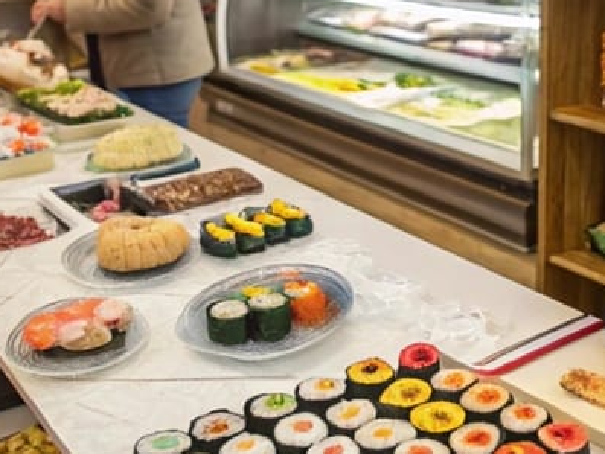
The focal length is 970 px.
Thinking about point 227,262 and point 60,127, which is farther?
point 60,127

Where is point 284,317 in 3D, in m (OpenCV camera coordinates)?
(-0.03, 0.17, 1.84)

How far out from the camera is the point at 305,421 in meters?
1.50

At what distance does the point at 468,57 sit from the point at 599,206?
76 centimetres

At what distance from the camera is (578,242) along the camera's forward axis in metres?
3.25

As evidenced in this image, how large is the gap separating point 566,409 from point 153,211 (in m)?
1.33

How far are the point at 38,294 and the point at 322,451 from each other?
38.1 inches

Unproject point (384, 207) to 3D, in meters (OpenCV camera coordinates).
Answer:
(0.32, -0.07, 3.70)

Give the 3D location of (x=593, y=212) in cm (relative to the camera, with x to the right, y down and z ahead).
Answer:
(101, -5, 329)

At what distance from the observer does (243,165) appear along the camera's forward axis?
2.91 m

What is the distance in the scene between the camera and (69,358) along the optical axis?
6.10ft

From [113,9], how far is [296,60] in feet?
3.23

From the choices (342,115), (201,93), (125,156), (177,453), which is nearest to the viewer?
(177,453)

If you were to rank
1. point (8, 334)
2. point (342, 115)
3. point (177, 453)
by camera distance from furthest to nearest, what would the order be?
point (342, 115) > point (8, 334) > point (177, 453)

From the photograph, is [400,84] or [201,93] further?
[201,93]

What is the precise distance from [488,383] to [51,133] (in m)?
2.18

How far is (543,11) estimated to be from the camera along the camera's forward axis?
293cm

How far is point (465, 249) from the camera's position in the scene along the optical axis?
11.2ft

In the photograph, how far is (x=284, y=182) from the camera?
275cm

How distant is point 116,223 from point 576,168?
162 centimetres

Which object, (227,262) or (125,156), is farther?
(125,156)

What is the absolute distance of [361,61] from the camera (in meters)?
4.28

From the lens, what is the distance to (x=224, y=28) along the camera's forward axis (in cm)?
460
